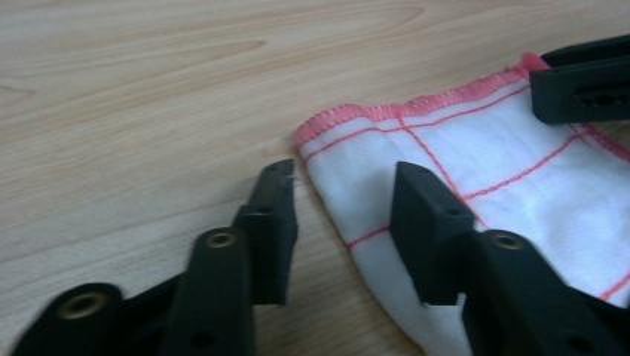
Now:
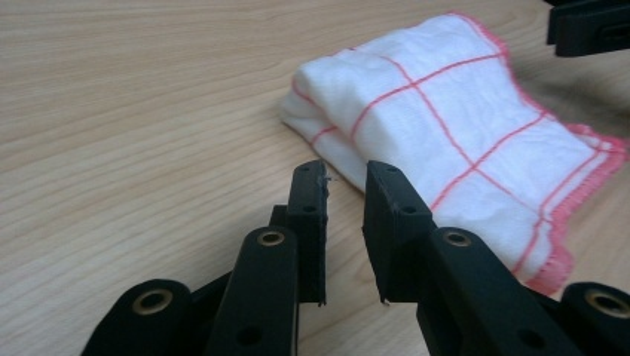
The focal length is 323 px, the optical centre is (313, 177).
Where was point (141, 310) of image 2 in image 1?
on the gripper
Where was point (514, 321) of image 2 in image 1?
on the gripper
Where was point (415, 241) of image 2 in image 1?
on the gripper
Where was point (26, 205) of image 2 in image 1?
out of view
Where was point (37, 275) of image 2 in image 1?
out of view
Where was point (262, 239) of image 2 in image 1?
on the gripper
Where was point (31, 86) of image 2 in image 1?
out of view
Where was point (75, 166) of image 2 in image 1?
out of view
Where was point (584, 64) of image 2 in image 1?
out of view
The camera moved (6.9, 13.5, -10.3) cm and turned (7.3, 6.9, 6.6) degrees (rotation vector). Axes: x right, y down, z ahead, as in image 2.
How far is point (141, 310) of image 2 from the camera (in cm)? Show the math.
Match in image 1: it moves with the camera, so can't triangulate
Depth ≈ 5.6 cm
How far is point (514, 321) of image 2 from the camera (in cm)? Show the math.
Match in image 1: it moves with the camera, so can't triangulate
Depth ≈ 4.9 cm
